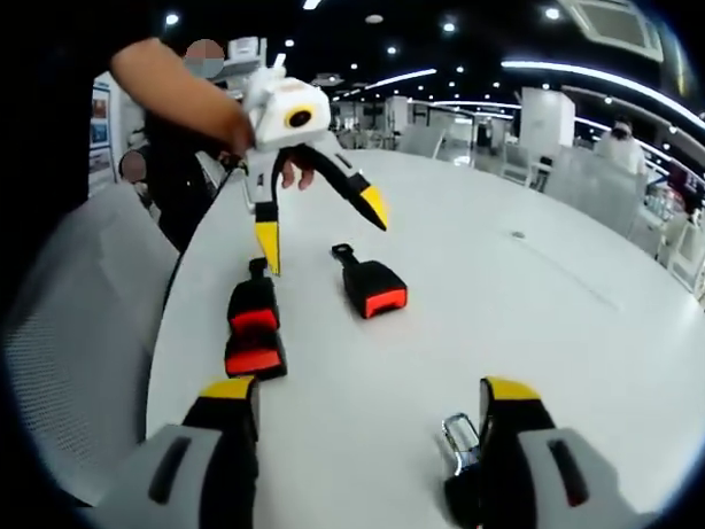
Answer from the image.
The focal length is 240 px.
Of the two, pixel x=265, y=144 and pixel x=475, y=458, the farther is pixel x=265, y=144.
From where the picture was taken, pixel x=533, y=335 is about one hundred ninety-eight millimetres away.
From the viewpoint of this photo, pixel x=172, y=306 is two hundred fifty-two millimetres away.
Straight-line distance, pixel x=475, y=458 to pixel x=533, y=335: one hundred fifty-nine millimetres.
In the real scene, pixel x=381, y=475 and pixel x=508, y=195 are separated by eight hundred seventeen millimetres, point to point.
Between pixel x=508, y=195 and pixel x=410, y=368, the nearer to the camera turns out to be pixel x=410, y=368.
The distance between the camera and pixel x=381, y=475 comes out to one hundred ten millimetres.
